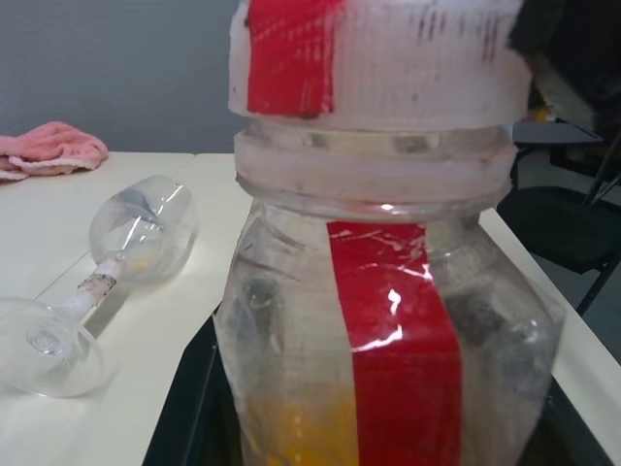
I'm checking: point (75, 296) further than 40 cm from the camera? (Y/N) N
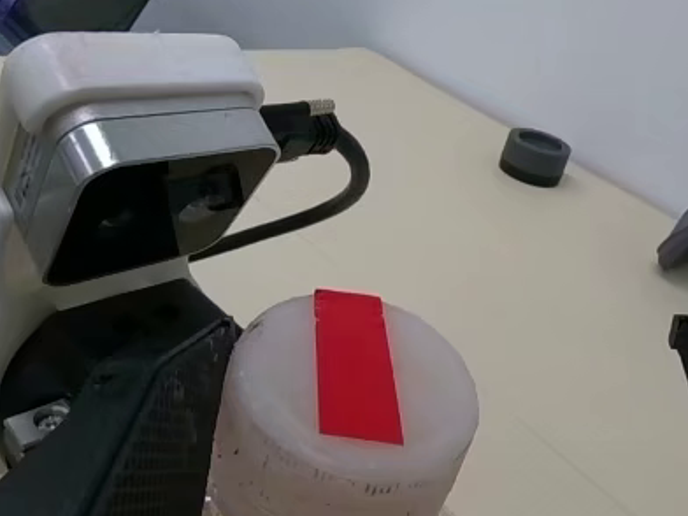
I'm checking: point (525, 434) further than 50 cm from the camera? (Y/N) N
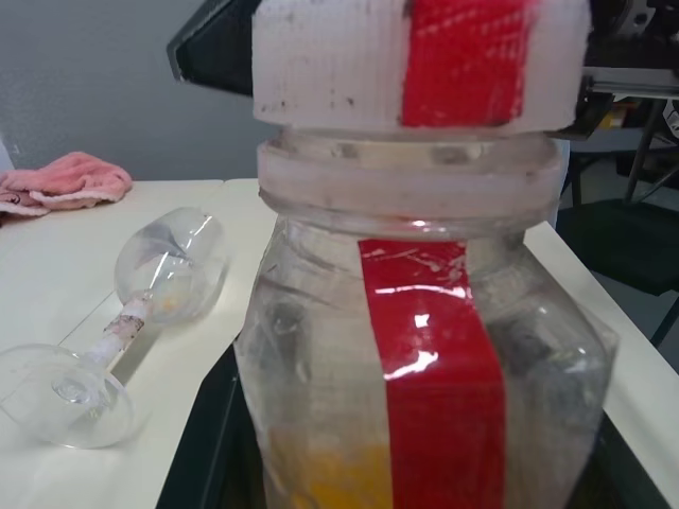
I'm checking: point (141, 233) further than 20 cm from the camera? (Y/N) Y
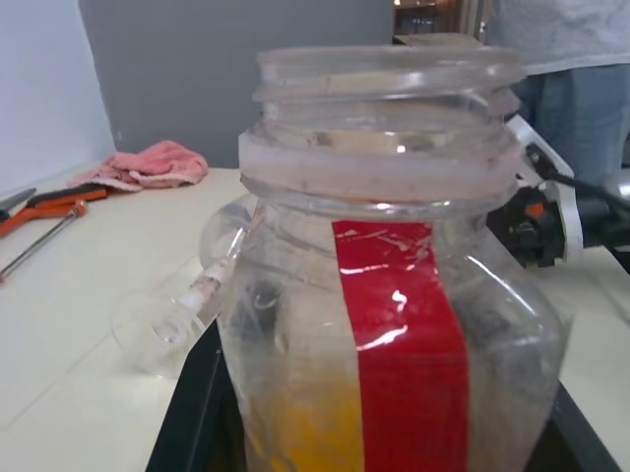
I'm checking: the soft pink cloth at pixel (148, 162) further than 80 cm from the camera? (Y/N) N
